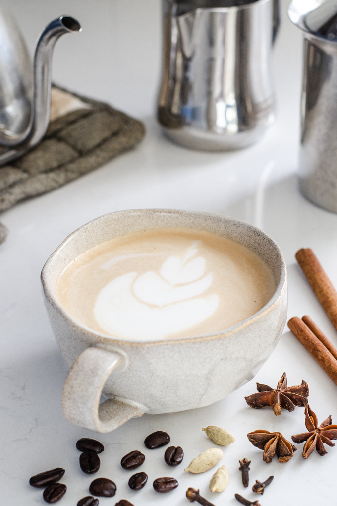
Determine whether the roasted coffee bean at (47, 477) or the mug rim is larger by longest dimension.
The mug rim wins.

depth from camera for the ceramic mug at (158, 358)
It's roughly 30.1 centimetres from the lens.

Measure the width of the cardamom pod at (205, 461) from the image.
Just about 0.7 centimetres.

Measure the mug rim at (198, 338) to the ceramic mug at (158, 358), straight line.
It's about 1.6 centimetres.

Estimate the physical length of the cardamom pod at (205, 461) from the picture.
close to 1.5 centimetres

